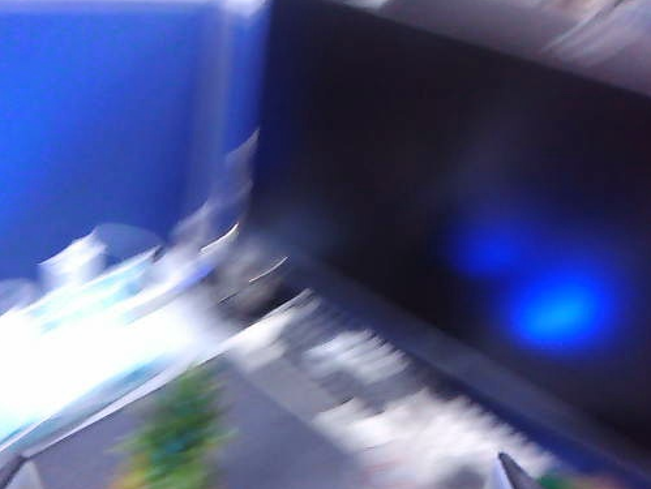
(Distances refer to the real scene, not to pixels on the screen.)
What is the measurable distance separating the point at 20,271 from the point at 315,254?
44.9 cm

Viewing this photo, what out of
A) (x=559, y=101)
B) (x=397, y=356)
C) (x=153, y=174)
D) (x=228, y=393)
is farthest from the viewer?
(x=153, y=174)

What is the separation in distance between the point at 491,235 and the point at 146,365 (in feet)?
1.726

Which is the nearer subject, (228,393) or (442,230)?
(442,230)

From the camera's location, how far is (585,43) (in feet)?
1.777

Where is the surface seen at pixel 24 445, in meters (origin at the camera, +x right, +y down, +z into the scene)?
(-0.344, 0.230, 0.683)

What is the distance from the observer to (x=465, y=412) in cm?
83.2

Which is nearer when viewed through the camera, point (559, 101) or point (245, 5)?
point (559, 101)

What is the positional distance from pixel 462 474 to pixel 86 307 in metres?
0.580

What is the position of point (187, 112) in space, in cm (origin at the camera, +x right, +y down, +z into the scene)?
(-23.6, -22.5, 100.6)

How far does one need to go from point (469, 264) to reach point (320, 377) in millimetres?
302

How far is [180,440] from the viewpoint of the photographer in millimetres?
528

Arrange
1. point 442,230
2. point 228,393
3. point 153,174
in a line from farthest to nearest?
point 153,174
point 228,393
point 442,230

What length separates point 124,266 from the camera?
100.6 centimetres

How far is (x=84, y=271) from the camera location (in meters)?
0.971

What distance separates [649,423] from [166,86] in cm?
79.8

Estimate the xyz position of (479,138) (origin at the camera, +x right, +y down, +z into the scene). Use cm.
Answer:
(15.6, -10.7, 60.1)

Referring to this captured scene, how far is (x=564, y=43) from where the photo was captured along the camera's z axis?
0.544 meters

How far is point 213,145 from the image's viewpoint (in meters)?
1.018

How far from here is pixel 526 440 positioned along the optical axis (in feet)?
2.675

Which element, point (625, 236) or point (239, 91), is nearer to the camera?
point (625, 236)

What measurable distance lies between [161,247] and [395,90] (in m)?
0.628

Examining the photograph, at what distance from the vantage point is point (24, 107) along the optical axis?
2.508ft
